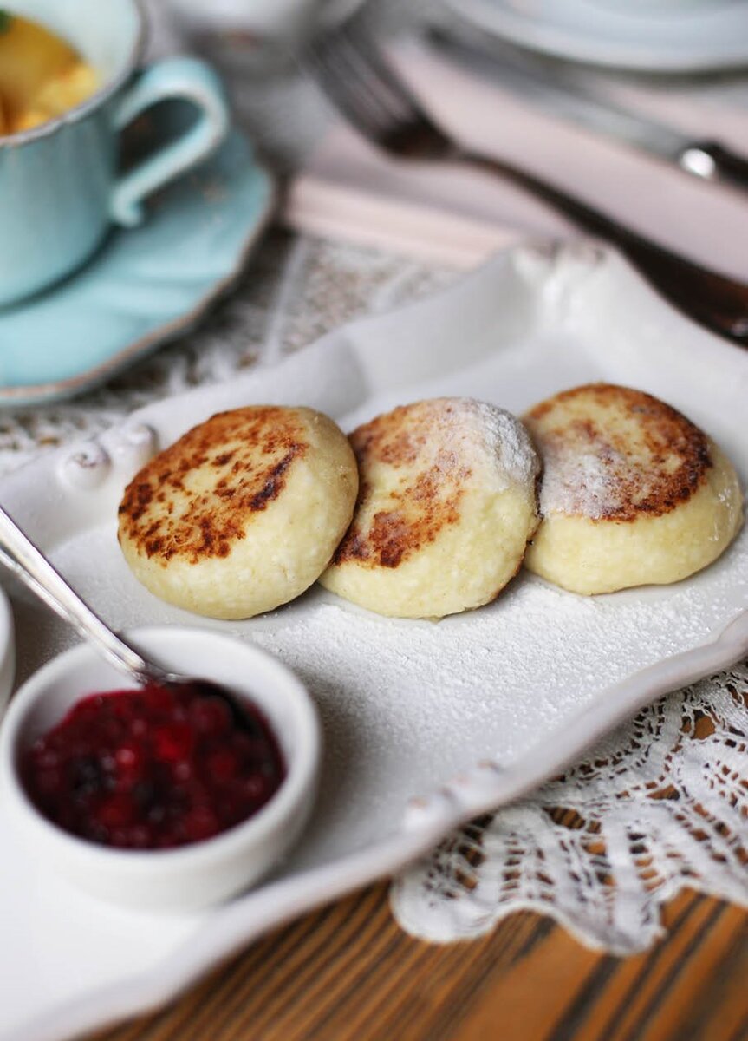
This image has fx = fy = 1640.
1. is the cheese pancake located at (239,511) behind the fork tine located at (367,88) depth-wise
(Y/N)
N.
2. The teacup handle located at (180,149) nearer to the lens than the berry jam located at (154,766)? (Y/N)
N.
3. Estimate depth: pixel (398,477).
40.6 centimetres.
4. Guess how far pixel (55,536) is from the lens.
41.6 centimetres.
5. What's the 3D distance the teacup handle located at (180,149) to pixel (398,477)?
16.0 centimetres.
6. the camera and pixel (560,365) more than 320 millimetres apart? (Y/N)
Y.
